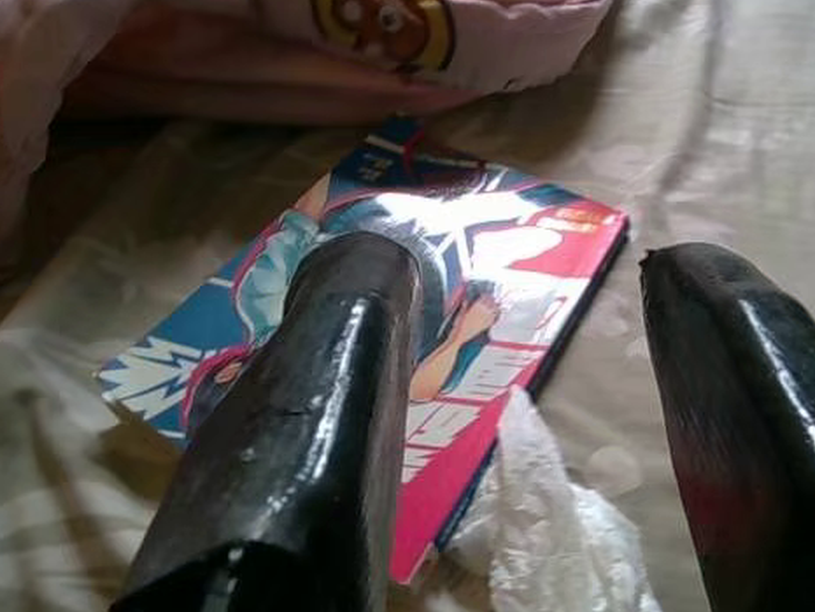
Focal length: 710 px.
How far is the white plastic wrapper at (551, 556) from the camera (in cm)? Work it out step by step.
Actual size ≈ 5.2 cm
Endpoints: (493, 604), (613, 507)
Size in pixels = √((613 - 493)² + (604 - 507)²) = 154 px
Depth = focal length × actual size / size in pixels = 710 × 5.2 / 154 = 24.0 cm
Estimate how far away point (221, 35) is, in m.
0.377
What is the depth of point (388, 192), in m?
0.379
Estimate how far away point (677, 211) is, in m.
0.395
